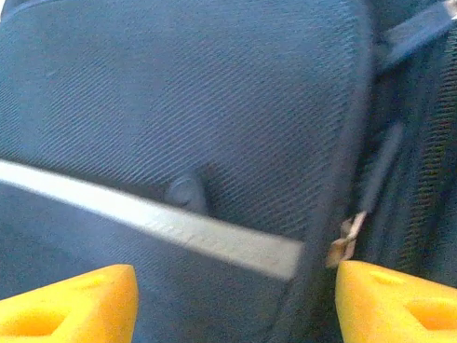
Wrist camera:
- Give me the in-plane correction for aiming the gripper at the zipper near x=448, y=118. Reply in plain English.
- 2.3 inches right and 1.4 inches up in the end effector's frame.
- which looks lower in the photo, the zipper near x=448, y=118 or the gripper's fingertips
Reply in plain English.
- The gripper's fingertips are lower in the photo.
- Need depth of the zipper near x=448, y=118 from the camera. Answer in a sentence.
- The zipper near x=448, y=118 sits about 3.9 inches away.
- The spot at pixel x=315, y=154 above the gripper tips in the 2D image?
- Yes.
